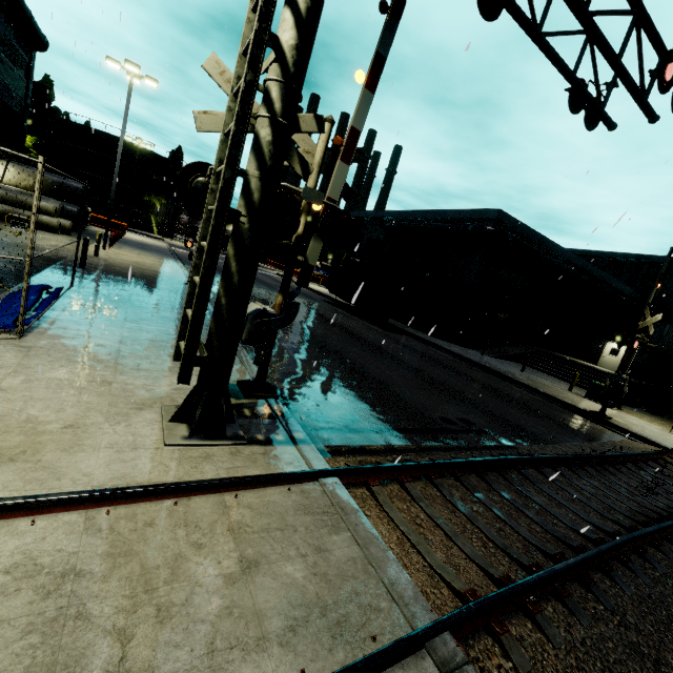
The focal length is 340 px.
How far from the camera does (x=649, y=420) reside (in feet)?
63.7

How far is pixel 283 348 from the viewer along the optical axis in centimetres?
1152

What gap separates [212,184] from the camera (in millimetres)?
4402

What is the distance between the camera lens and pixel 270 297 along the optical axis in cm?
2380

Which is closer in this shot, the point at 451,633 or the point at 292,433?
the point at 451,633

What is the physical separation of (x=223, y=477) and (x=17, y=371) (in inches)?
147

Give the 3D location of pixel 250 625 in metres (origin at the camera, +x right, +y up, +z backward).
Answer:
(-0.65, -2.19, -2.55)

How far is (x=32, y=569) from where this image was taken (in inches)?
97.8

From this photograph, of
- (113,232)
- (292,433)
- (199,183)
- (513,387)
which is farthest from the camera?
(113,232)

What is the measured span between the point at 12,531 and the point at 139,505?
905 mm

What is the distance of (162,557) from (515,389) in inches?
694

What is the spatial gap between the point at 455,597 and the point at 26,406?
5.53 meters

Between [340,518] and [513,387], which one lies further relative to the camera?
[513,387]

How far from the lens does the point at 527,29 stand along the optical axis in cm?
596

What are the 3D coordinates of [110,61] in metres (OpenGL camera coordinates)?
(-11.76, 14.34, -17.55)

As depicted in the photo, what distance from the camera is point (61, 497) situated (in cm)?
297

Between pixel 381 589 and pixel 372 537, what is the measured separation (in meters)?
0.60

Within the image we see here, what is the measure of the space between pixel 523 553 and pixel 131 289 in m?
13.3

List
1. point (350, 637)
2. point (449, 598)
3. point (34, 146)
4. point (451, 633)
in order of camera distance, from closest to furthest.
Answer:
1. point (350, 637)
2. point (451, 633)
3. point (449, 598)
4. point (34, 146)

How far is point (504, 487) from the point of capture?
246 inches

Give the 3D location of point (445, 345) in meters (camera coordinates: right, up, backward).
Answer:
(7.84, -0.64, -24.23)

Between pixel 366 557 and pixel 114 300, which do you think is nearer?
pixel 366 557

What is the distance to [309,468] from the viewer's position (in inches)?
186
